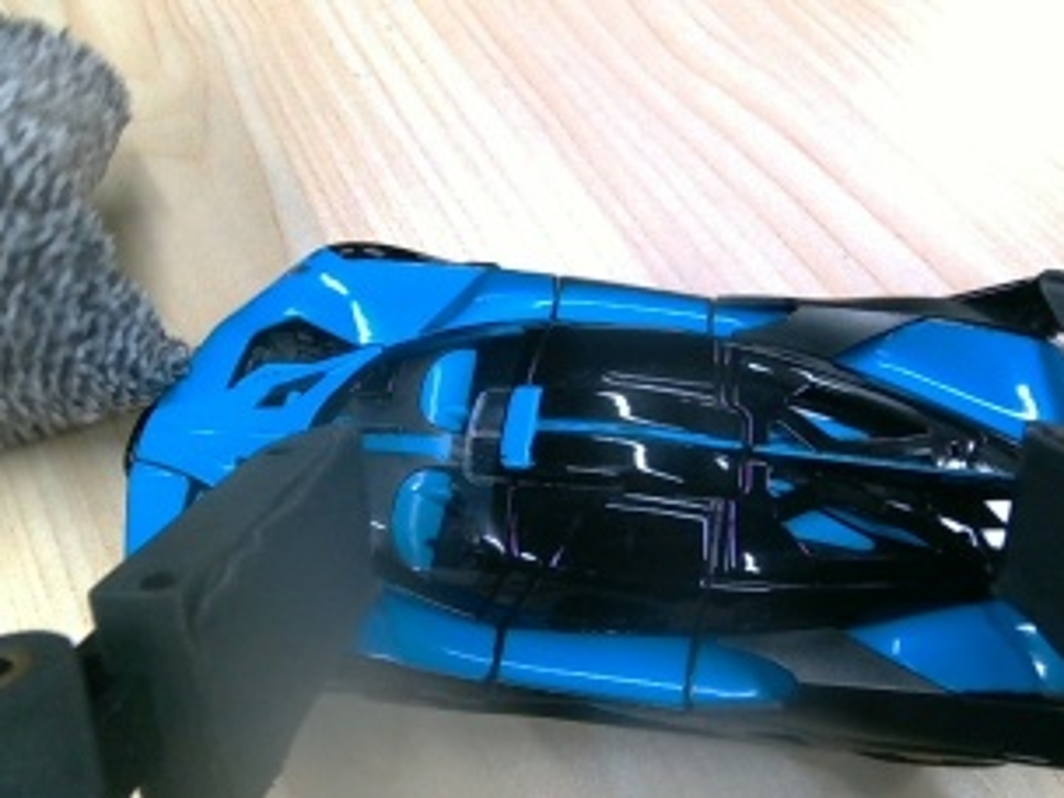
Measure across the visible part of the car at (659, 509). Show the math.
Physical size ~ 6.3 cm
Opposite edges: (648, 725), (672, 292)
Apparent size = sqrt((672 - 648)**2 + (725 - 292)**2) = 434 px
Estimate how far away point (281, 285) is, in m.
0.122
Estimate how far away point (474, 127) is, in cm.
16.9
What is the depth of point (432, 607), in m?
0.096
